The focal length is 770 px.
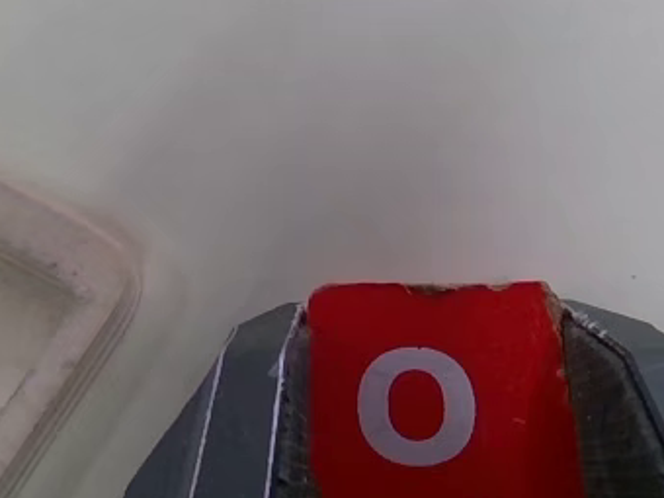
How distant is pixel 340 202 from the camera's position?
112mm

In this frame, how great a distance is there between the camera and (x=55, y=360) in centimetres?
10.0

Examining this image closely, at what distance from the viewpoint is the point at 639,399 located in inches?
2.94

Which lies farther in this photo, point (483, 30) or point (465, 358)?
point (483, 30)

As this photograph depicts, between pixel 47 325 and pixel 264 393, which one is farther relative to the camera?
pixel 47 325

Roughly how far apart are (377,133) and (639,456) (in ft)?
0.208

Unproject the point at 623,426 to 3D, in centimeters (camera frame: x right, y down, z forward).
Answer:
(2.9, 1.7, 7.6)

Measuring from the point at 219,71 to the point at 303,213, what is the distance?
3.0cm

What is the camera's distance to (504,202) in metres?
0.111

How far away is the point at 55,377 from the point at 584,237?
0.074 m

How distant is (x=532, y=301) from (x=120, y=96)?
69mm

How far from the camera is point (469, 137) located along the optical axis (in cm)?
11.8

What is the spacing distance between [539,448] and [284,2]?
0.083 m

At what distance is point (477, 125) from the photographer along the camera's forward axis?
4.70 inches

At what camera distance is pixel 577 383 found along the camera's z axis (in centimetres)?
9.3

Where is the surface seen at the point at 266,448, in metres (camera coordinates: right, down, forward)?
(-0.006, 0.018, 0.070)

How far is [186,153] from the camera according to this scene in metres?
0.116

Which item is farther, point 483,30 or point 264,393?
point 483,30

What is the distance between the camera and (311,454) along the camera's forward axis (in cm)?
9.4

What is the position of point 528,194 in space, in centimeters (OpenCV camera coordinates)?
(2.8, -0.8, 11.2)

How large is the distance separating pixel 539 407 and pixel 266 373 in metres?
0.035
